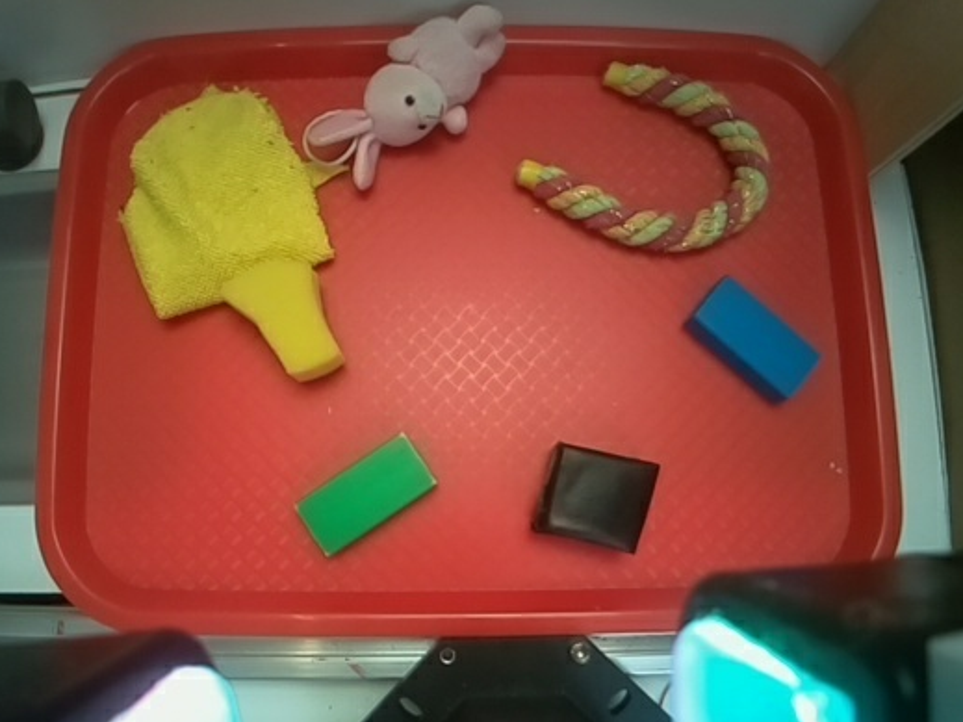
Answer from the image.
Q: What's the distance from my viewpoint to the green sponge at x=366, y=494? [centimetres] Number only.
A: 27.9
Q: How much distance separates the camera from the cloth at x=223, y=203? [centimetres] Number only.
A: 27.9
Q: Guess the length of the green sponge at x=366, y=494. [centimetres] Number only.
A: 6.0
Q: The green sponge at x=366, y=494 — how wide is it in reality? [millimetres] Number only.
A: 29
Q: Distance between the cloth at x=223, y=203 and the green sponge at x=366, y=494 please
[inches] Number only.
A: 5.9
